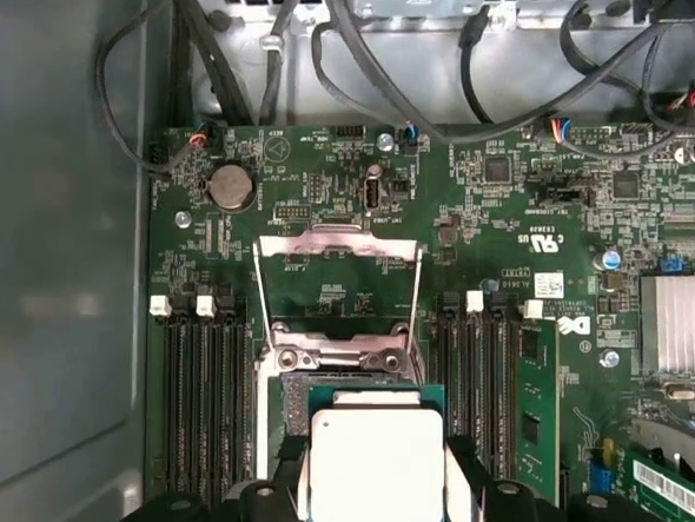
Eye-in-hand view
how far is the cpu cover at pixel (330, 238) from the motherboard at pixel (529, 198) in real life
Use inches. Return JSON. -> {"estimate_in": 3.7}
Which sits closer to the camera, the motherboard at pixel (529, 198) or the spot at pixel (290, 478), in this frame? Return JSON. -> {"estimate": "spot at pixel (290, 478)"}
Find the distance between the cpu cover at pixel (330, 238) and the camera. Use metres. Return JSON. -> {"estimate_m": 0.214}
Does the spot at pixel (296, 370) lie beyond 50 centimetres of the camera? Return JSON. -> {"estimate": false}
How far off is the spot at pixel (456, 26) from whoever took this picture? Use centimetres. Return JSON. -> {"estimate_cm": 23.1}
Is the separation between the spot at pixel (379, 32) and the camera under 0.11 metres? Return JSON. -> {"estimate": false}
